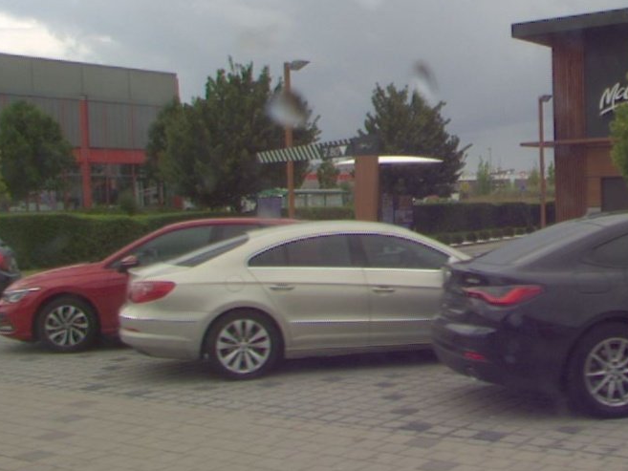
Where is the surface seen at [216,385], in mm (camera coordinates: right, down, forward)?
(-837, 1290, 8672)

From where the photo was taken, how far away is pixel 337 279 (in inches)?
353

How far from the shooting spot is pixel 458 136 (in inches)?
1631

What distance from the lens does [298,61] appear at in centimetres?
2914

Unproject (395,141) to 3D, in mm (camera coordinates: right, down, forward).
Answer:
(3584, -3916, 40794)

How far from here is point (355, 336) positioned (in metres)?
8.98

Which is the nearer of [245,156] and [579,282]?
[579,282]

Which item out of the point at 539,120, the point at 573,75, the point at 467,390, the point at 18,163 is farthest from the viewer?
the point at 18,163

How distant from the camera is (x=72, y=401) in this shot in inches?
324

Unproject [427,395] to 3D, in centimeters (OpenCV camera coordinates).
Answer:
(94, 126, 767)

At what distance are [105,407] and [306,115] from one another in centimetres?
2889

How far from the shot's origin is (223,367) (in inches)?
346

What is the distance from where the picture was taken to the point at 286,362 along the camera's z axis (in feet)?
32.1

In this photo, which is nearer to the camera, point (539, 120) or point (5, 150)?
point (539, 120)

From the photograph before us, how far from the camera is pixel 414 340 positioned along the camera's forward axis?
9.04 metres

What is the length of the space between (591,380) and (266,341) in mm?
3385

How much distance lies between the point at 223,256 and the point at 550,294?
3.62 meters

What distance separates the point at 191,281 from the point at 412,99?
33809 mm

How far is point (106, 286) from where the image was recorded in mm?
11284

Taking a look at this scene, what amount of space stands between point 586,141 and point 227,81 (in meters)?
15.8

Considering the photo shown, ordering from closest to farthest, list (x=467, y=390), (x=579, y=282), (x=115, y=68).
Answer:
1. (x=579, y=282)
2. (x=467, y=390)
3. (x=115, y=68)

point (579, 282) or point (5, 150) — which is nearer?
point (579, 282)

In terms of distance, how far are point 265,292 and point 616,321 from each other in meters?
3.45
